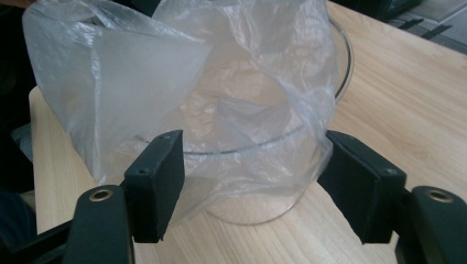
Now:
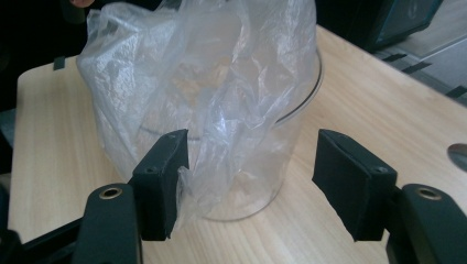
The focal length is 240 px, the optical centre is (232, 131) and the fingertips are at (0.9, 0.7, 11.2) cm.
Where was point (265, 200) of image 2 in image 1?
[295, 198]
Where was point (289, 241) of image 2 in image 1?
[326, 241]
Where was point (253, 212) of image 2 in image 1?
[283, 212]
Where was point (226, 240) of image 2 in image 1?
[259, 244]
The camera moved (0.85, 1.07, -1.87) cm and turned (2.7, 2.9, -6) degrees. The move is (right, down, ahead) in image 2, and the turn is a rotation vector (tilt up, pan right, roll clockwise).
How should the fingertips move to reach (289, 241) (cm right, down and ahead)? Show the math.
Match in image 1: (326, 241)
Lens distortion: small
Without the rotation = (326, 241) rotated by (-2.7, -2.9, 6) degrees = (302, 262)
Parallax in y = 262 − 241 = 21 px
Pixels from centre = 262 − 131 = 131 px
Depth = (focal length × move down − pixels from centre × move ahead) ÷ parallax = (240 × 1.07 − 131 × (-1.87)) ÷ 21 = (256.8 − (-244.97)) ÷ 21 = 501.77 ÷ 21 = 23.9 cm
Right of the camera = (x − centre x) × depth ÷ focal length = (289 − 232) × 23.9 ÷ 240 = 5.7 cm
Down from the camera = (y − centre y) × depth ÷ focal length = (241 − 131) × 23.9 ÷ 240 = 11.0 cm
From the fingertips = (right, down, depth) − fingertips = (5.7, 11.0, 23.9) − (0.9, 0.7, 11.2) = (4.8, 10.3, 12.7) cm
Between the fingers? no
